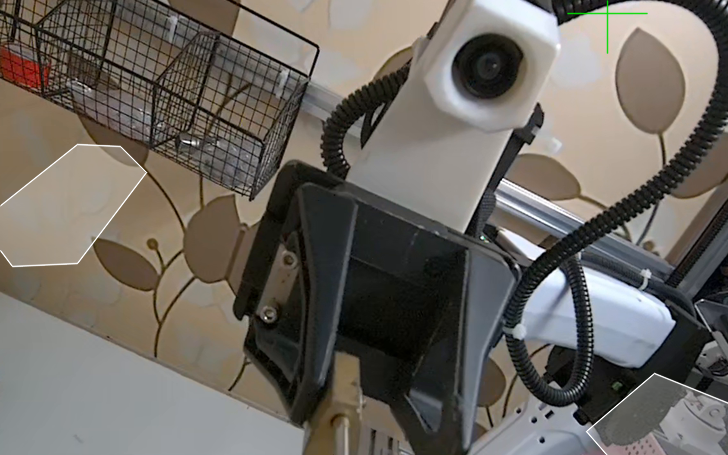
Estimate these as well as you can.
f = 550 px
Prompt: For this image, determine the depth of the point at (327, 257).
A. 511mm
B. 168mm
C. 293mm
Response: B

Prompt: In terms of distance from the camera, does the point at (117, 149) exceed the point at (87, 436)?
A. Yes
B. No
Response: A

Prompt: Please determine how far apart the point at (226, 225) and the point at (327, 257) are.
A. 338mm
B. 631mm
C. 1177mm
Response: B

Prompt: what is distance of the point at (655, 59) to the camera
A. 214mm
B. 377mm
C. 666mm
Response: C

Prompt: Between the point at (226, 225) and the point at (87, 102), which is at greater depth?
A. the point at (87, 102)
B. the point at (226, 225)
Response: B

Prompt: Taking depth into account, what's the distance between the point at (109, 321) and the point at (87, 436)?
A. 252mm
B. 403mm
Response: A

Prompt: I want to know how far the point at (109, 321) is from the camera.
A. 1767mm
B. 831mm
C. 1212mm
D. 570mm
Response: B

